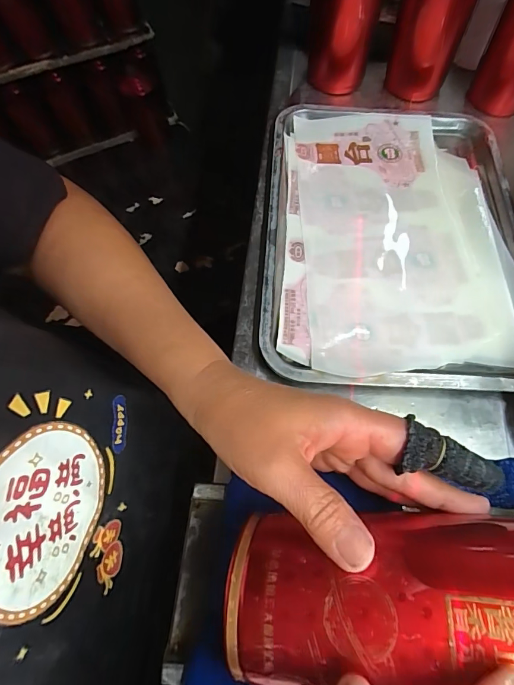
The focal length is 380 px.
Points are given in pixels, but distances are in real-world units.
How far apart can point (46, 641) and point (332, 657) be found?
14.1 centimetres

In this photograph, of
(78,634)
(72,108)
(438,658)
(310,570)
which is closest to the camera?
(438,658)

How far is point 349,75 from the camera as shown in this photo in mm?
476

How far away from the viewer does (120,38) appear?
33.90 inches

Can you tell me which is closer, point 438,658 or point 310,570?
point 438,658

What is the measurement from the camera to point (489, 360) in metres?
0.320

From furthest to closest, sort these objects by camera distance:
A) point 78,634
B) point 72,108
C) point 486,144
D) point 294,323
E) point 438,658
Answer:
point 72,108 > point 486,144 > point 294,323 > point 78,634 > point 438,658

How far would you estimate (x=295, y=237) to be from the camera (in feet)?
1.248

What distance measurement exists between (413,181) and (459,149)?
0.087 meters

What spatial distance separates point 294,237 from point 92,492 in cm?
27.5

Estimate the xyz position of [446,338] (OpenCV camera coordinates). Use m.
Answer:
(0.172, -0.006, 0.332)

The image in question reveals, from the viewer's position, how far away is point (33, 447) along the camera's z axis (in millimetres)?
203

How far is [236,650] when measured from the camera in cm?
19.7

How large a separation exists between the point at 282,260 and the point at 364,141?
204 millimetres

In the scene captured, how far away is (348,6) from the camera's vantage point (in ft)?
1.378

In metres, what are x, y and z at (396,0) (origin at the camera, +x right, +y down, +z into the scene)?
(0.217, -0.532, 0.539)

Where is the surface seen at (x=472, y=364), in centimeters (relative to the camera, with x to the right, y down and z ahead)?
(18.9, 1.8, 32.0)

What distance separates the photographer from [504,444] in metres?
0.301

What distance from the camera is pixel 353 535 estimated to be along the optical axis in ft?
0.569

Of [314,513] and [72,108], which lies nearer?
[314,513]

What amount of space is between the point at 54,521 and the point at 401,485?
0.599ft

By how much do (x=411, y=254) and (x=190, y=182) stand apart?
71.4 cm

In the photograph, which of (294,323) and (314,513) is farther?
(294,323)
